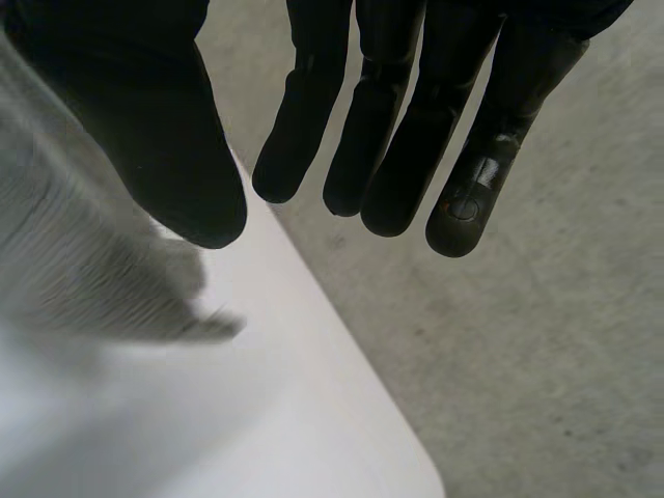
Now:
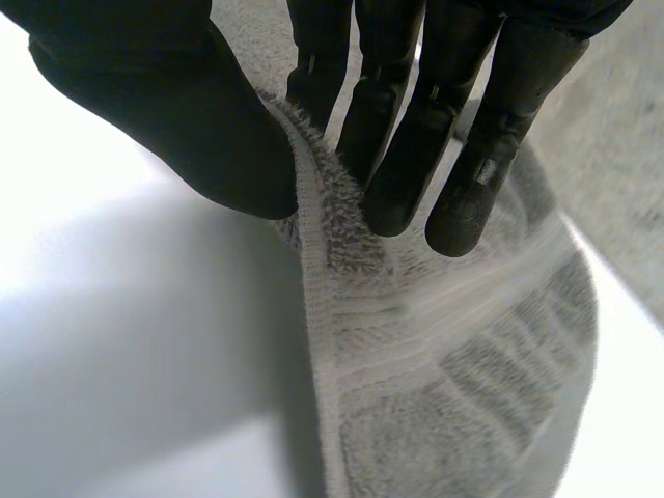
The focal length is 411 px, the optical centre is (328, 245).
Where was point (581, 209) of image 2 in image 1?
[298, 231]
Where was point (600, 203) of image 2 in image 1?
[309, 228]
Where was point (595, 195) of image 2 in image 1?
[306, 221]
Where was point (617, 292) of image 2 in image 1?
[311, 294]
